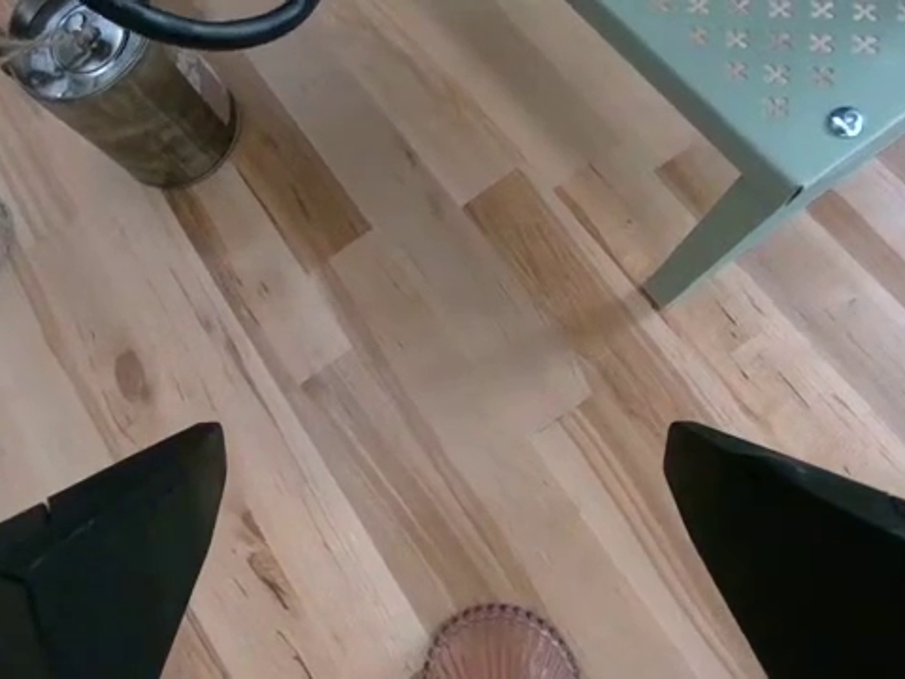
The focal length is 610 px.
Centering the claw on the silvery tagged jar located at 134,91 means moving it 13.2 cm left and 6.5 cm up.
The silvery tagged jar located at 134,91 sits 27.9 cm from the camera.
